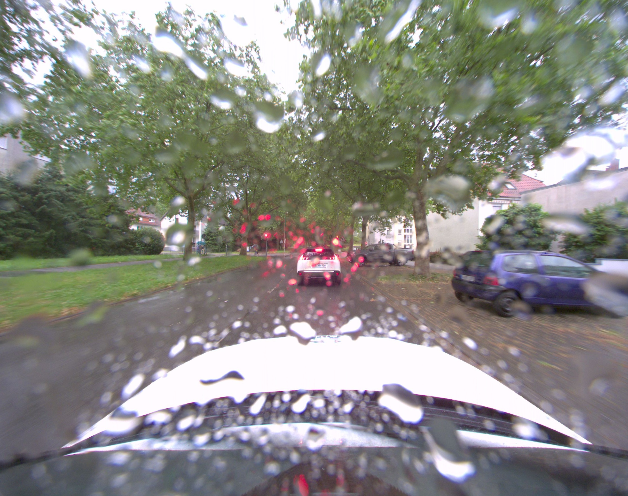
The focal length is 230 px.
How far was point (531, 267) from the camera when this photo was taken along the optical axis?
5.30 metres

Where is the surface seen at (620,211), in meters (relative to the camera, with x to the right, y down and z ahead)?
(15.65, -1.80, 12.19)

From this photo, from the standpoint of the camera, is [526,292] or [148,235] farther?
[148,235]

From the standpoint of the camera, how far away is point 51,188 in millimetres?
21718

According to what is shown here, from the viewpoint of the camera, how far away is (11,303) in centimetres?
540

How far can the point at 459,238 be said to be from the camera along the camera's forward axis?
28.0 meters

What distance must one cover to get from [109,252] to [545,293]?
37.3m

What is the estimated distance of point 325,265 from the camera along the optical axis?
900 centimetres

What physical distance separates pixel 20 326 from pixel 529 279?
10162 millimetres

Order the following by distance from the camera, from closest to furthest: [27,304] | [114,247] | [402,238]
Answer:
[27,304]
[114,247]
[402,238]

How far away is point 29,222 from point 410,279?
30896 millimetres

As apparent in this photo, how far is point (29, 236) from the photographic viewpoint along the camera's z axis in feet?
67.0

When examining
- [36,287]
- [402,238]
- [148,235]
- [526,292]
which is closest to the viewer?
[526,292]

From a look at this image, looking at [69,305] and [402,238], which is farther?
[402,238]

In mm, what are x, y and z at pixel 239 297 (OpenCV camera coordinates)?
(-2411, 1526, 7179)

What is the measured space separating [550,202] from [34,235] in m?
42.9

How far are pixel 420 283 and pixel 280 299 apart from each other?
552cm

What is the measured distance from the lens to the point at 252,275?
1249 centimetres

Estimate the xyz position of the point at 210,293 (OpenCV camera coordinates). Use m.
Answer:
(-3.54, 1.53, 7.72)

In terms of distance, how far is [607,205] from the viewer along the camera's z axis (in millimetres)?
13080

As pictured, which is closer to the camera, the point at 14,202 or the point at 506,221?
the point at 506,221

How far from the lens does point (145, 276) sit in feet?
34.2

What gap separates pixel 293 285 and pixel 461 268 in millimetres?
5656
